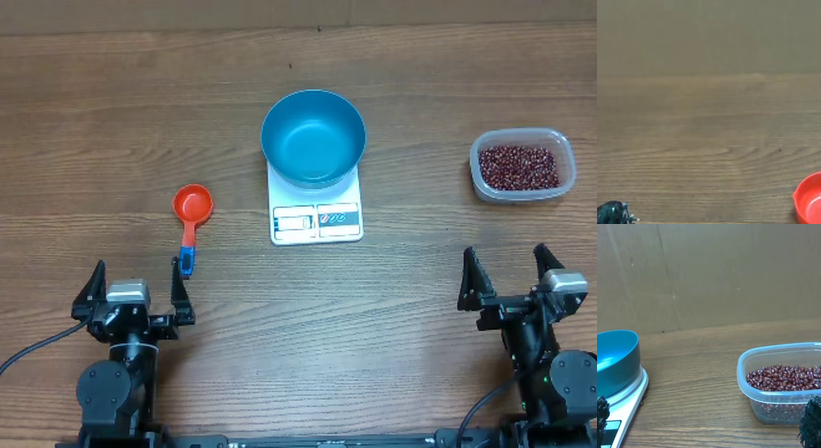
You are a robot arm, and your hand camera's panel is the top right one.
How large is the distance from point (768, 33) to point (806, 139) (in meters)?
0.253

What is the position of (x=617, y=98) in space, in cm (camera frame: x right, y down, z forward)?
(-15.8, -2.4, 59.7)

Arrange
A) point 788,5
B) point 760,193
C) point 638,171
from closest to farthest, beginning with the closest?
point 760,193 → point 638,171 → point 788,5

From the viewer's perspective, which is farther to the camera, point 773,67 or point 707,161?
point 773,67

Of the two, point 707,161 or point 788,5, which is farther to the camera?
point 788,5

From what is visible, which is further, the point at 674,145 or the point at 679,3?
the point at 679,3

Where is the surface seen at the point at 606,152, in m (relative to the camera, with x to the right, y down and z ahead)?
(-0.134, 0.054, 0.448)

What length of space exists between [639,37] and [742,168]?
0.380 meters

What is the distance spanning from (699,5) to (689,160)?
310 mm

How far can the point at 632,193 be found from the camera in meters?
0.367

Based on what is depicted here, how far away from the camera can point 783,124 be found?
17.18 inches

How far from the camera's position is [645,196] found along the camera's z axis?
1.179 feet

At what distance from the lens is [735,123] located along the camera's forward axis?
458mm

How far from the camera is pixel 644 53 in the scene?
64.9 centimetres

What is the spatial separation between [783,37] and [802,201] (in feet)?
1.192

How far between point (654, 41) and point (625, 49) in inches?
2.51

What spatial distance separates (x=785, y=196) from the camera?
1.036 ft

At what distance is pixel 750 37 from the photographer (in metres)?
0.578

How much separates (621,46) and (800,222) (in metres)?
0.514

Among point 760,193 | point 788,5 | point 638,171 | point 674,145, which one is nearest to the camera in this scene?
point 760,193

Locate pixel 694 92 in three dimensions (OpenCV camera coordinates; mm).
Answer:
(-24, -36, 575)

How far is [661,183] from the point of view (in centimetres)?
37.3

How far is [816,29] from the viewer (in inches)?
21.24
